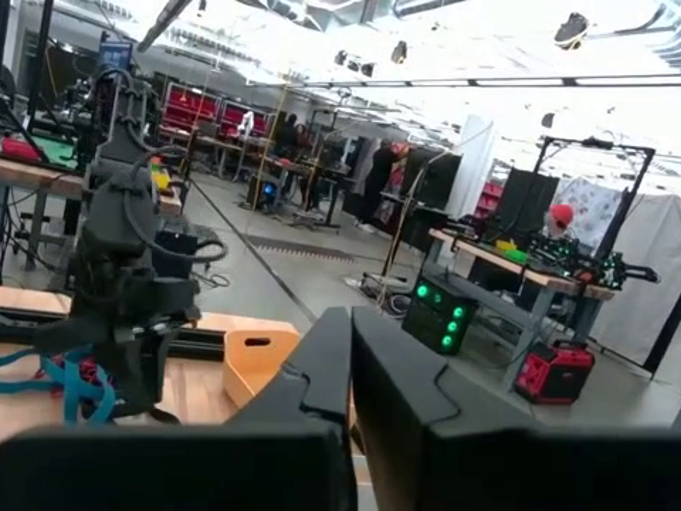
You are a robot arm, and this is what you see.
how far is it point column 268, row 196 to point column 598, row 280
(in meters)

3.55 m

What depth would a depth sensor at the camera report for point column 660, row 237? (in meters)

4.43 m

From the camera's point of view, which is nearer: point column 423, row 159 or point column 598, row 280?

point column 598, row 280

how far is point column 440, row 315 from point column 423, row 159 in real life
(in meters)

2.05 m

